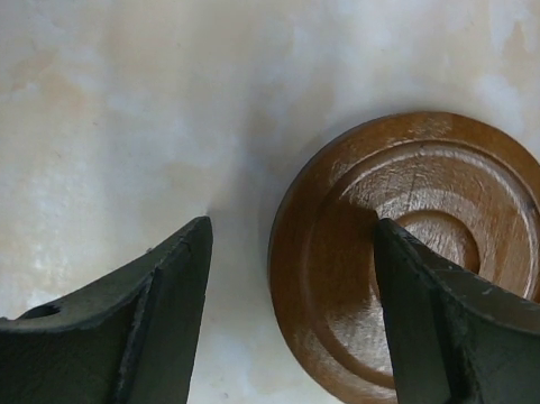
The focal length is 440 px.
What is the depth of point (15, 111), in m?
0.143
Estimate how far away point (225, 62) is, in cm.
14.9
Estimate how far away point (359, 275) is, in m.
0.152
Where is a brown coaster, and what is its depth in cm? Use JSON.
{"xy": [442, 173], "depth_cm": 15.0}
